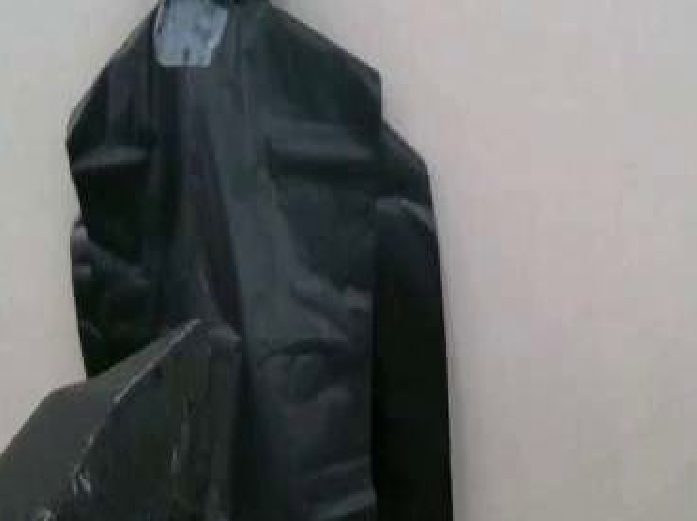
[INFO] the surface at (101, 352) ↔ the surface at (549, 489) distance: 393 millimetres
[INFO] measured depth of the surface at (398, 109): 494 millimetres
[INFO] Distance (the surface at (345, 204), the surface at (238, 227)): 84 millimetres
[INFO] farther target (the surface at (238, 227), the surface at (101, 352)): the surface at (101, 352)
